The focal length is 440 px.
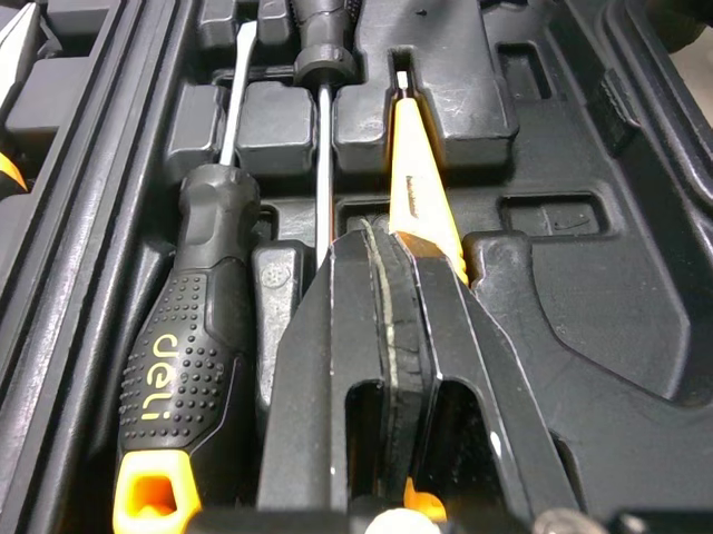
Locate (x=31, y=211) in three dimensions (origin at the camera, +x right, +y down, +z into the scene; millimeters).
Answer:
(-78, -13, 104)

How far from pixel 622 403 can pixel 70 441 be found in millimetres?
100

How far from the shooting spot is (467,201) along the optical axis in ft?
0.39

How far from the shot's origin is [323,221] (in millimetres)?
110

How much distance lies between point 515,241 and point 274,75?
0.10m

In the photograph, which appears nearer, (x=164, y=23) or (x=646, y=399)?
(x=646, y=399)

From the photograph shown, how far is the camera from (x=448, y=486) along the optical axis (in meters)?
0.06

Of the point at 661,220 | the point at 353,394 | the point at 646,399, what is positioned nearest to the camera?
the point at 353,394

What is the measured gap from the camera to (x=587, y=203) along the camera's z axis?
12.2 centimetres

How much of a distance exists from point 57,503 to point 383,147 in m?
0.10

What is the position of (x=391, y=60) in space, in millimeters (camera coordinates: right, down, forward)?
(11, -63, 134)

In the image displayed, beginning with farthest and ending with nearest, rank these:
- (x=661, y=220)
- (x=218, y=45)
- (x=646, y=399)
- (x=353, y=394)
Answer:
1. (x=218, y=45)
2. (x=661, y=220)
3. (x=646, y=399)
4. (x=353, y=394)

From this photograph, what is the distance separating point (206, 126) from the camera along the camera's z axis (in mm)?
125

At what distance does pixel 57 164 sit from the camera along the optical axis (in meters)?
0.11

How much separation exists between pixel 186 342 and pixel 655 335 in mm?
102

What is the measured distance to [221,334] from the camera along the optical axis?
85 millimetres

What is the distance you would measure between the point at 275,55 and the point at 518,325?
0.406ft

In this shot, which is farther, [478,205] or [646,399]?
[478,205]

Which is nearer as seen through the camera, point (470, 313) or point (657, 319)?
point (470, 313)

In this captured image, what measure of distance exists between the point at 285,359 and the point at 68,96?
118 mm

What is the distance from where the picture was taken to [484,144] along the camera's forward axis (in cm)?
11.4

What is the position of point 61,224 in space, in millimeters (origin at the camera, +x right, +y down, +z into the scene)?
(-70, -10, 104)

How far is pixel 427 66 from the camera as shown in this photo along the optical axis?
0.13 m
